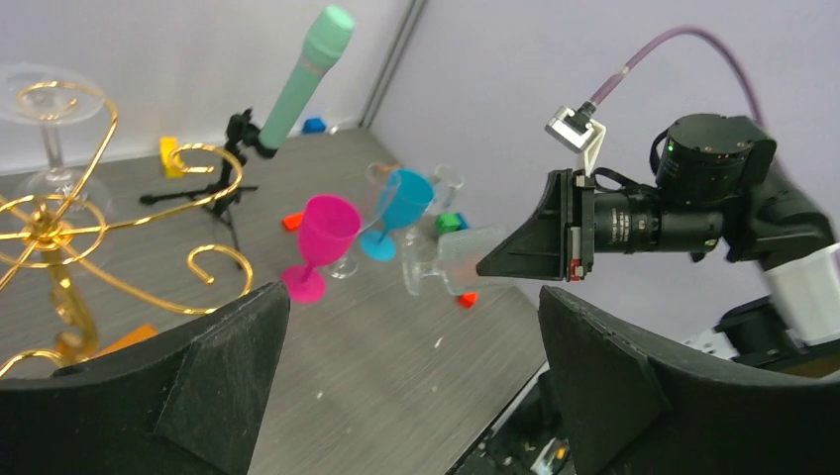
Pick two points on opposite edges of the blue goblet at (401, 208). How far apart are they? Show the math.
Physical size: about 18.5 cm
Opposite edges: (375, 260), (420, 174)
Apparent size = sqrt((420 - 375)^2 + (260 - 174)^2) = 97 px
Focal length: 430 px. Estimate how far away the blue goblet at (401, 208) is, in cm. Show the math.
Distance = focal length * physical size / apparent size = 430 * 18.5 / 97 = 82.0 cm
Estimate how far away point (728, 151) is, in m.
0.30
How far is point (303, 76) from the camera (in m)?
0.50
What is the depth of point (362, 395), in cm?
61.9
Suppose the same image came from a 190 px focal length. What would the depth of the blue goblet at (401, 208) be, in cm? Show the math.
Distance = focal length * physical size / apparent size = 190 * 18.5 / 97 = 36.2 cm
